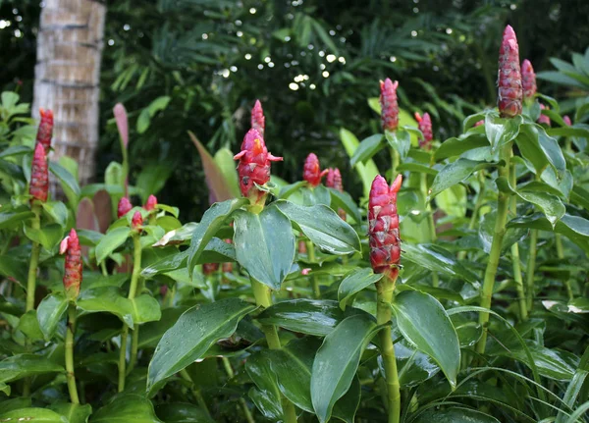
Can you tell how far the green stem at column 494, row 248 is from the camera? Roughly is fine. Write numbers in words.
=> one hundred twenty-eight centimetres
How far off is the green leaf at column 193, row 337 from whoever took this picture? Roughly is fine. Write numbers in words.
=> one hundred five centimetres
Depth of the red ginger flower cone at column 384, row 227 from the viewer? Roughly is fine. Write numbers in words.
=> one hundred three centimetres
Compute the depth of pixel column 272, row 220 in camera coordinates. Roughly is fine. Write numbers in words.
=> one hundred five centimetres
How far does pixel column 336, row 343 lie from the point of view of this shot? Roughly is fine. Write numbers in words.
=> one hundred two centimetres
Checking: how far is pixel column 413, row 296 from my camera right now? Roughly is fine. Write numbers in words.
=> one hundred four centimetres
